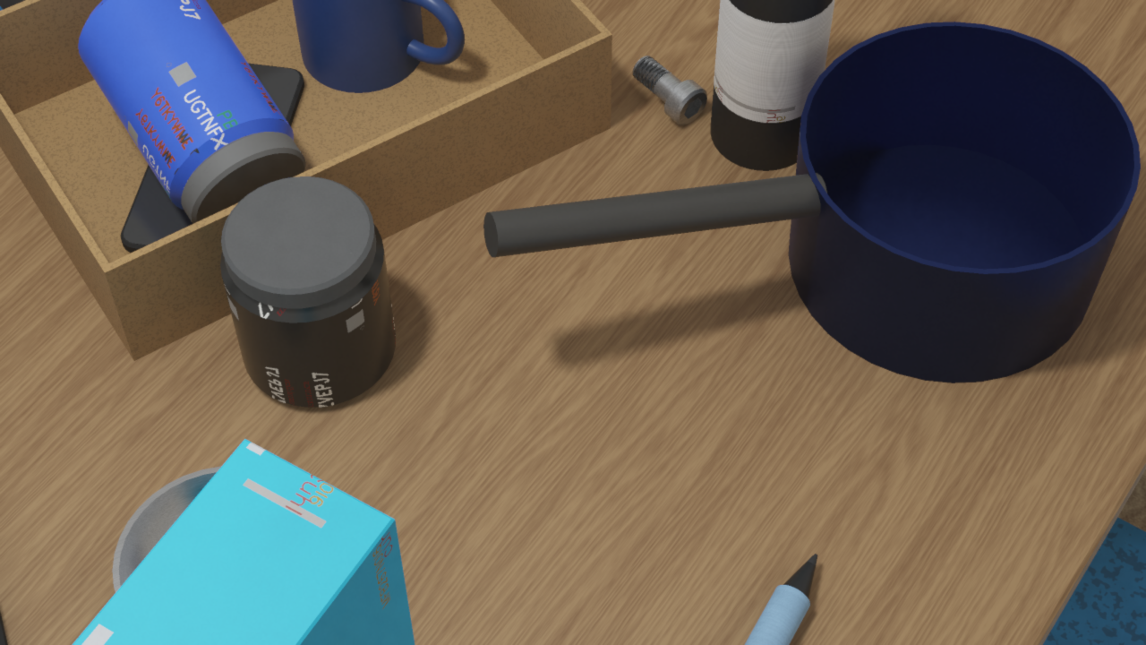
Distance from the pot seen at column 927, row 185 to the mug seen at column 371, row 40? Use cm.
approximately 32.4 cm

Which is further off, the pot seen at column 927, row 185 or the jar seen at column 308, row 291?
the pot

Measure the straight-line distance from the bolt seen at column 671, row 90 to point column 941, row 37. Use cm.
approximately 15.8 cm

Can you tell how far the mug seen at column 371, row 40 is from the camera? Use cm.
approximately 105.7 cm

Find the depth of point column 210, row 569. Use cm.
approximately 54.3 cm

